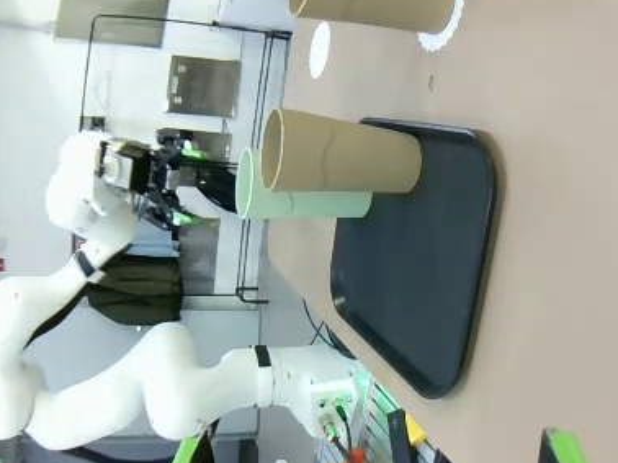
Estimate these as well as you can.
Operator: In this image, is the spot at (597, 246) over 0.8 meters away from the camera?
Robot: no
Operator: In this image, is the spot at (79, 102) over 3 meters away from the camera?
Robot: yes
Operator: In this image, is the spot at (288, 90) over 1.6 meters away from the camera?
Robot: no
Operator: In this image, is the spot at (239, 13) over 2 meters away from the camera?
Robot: yes
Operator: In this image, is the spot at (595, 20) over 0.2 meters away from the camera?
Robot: yes
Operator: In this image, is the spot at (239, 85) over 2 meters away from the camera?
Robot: yes
